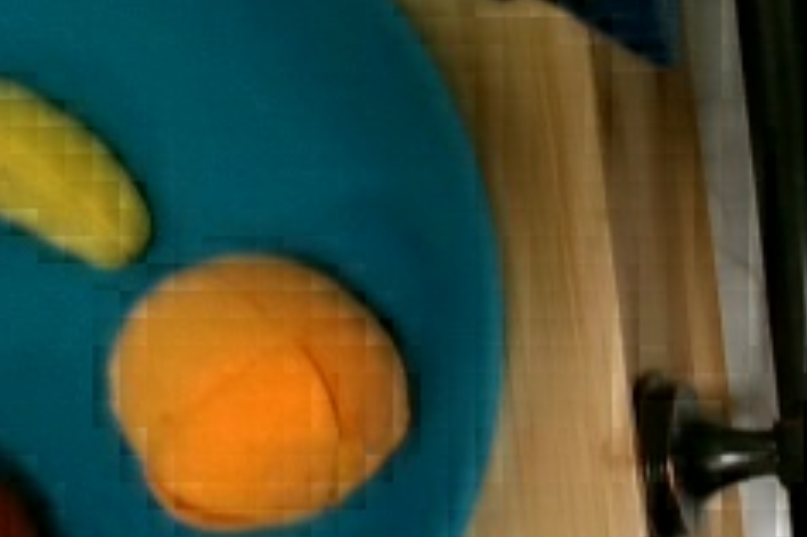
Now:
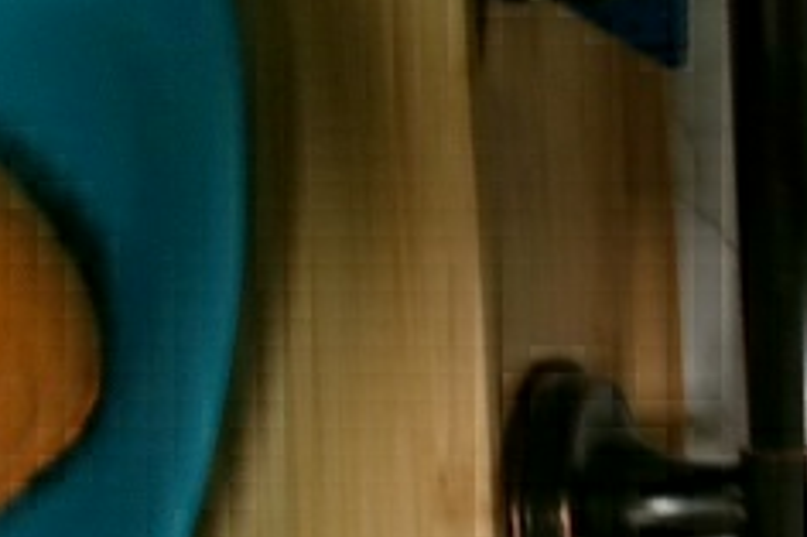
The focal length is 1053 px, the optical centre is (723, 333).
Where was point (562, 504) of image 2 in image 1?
[668, 459]
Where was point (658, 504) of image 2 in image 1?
[723, 457]
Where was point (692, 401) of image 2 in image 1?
[734, 390]
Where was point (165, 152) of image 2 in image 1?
[445, 273]
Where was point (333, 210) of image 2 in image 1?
[532, 295]
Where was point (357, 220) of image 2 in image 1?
[546, 301]
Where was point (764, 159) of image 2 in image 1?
[777, 237]
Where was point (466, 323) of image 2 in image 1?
[613, 356]
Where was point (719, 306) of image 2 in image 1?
[751, 317]
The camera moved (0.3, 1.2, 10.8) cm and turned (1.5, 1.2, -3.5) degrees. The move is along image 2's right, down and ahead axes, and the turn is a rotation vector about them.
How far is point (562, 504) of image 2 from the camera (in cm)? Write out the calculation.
In image 1: (668, 459)
Lens distortion: small
Corrected for the turn = (668, 459) rotated by (-1.5, -1.2, 3.5) degrees = (637, 483)
Parallax in x = 637 - 562 = 75 px
Pixels from centre = 637 - 723 = -86 px
Depth = (focal length * move right - pixels from centre * move ahead) / parallax = (1053 * 0.3 - (-86) * 10.8) / 75 = (315.9 - (-928.8)) / 75 = 1244.7 / 75 = 16.6 cm
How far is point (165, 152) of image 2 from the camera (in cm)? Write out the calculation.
In image 1: (445, 273)
Lens distortion: small
Corrected for the turn = (445, 273) rotated by (-1.5, -1.2, 3.5) degrees = (425, 283)
Parallax in x = 425 - 165 = 260 px
Pixels from centre = 425 - 723 = -298 px
Depth = (focal length * move right - pixels from centre * move ahead) / parallax = (1053 * 0.3 - (-298) * 10.8) / 260 = (315.9 - (-3218.4)) / 260 = 3534.3 / 260 = 13.6 cm
